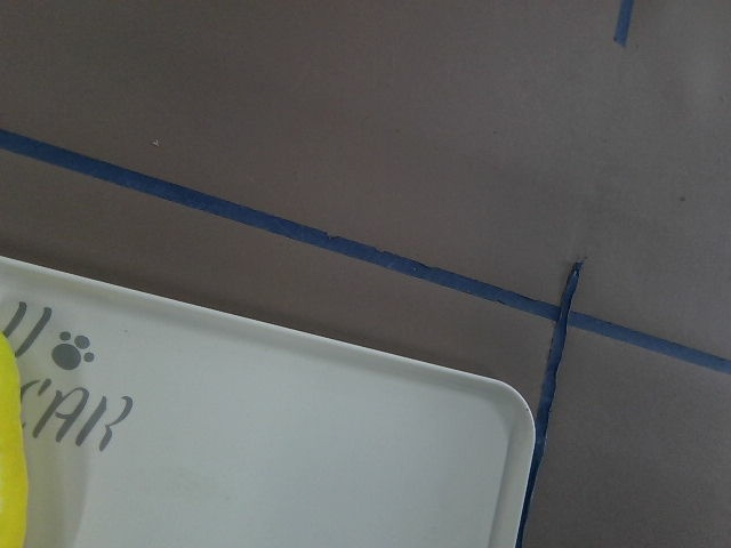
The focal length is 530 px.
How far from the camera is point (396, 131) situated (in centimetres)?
33.5

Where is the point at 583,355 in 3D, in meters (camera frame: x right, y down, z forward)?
(0.146, 0.053, 0.356)

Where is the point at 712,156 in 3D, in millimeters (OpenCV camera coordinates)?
(262, -91, 401)

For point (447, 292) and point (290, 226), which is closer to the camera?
point (290, 226)

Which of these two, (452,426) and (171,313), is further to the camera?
(452,426)

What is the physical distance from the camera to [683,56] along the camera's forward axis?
402mm

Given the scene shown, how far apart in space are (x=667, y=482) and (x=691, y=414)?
0.051 metres

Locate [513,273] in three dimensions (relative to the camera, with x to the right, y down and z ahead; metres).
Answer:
(0.096, -0.002, 0.348)

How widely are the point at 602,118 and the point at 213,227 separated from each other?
0.279 m

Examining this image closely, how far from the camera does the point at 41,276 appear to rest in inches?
10.68

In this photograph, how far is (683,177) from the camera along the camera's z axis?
0.392 metres

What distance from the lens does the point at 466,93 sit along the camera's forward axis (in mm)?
351

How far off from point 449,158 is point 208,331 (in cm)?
18.4

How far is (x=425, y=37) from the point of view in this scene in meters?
0.347

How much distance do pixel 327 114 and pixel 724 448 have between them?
0.364m

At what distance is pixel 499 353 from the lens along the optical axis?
1.117 feet

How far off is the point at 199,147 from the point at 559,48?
0.256 metres

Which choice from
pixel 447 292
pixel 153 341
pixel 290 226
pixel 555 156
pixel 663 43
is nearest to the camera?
pixel 153 341

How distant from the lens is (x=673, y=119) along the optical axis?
394 millimetres

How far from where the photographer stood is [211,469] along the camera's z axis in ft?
0.942

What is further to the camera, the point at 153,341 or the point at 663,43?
the point at 663,43

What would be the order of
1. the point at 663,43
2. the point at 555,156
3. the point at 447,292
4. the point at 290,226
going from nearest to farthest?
1. the point at 290,226
2. the point at 447,292
3. the point at 555,156
4. the point at 663,43

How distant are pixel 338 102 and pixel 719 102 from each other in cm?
30.1
